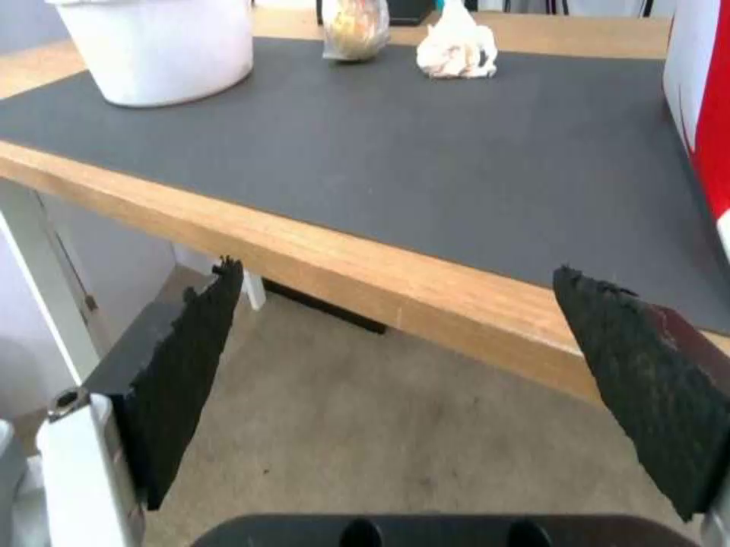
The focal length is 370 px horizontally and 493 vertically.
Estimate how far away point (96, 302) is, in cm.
116.9
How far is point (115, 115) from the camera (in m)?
0.419
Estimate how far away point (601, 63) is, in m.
0.453
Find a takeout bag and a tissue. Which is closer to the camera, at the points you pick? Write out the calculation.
Takeout bag: pixel (699, 113), depth: about 20.3 cm
Tissue: pixel (455, 49), depth: about 44.0 cm
Compare the depths: 20.3 < 44.0
Closer: takeout bag
